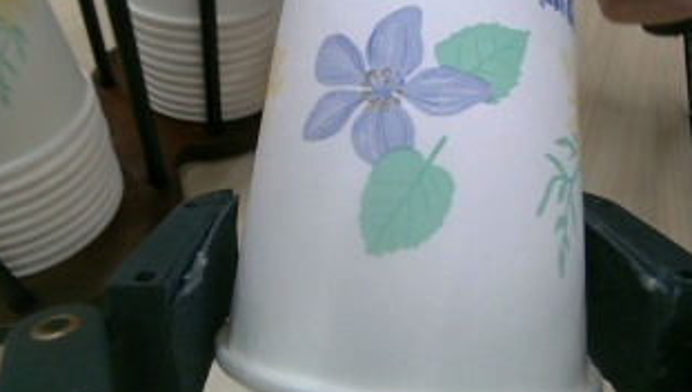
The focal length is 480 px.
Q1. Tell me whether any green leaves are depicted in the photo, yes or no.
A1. Yes, there are.

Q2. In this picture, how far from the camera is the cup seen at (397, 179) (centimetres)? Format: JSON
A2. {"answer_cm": 5.8}

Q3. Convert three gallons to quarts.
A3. Three gallons is equal to 12 quarts.

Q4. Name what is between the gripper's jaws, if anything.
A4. A white cup with a floral print

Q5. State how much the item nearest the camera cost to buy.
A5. I can't tell its price from the photo.

